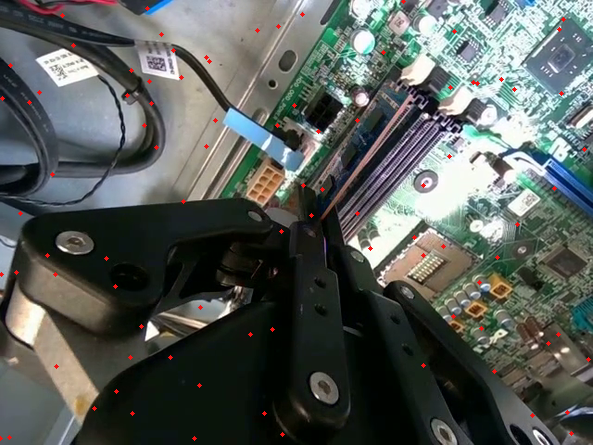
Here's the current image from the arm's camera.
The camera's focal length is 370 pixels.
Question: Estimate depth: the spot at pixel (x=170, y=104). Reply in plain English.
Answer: Close to 17.1cm.

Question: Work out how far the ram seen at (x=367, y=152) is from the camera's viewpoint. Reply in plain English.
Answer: About 13.6cm from the camera.

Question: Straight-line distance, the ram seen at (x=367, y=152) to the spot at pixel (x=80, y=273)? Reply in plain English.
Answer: I'd say 10.3cm.

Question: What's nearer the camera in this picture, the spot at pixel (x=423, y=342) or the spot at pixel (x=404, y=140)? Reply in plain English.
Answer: It's the spot at pixel (x=423, y=342).

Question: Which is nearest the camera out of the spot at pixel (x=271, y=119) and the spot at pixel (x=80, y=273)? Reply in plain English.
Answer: The spot at pixel (x=80, y=273) is closer to the camera.

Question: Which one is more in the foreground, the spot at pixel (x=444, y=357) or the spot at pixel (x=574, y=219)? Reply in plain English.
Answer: Going with the spot at pixel (x=444, y=357).

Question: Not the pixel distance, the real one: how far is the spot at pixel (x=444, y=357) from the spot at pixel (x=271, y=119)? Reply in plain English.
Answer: Roughly 11.6cm.

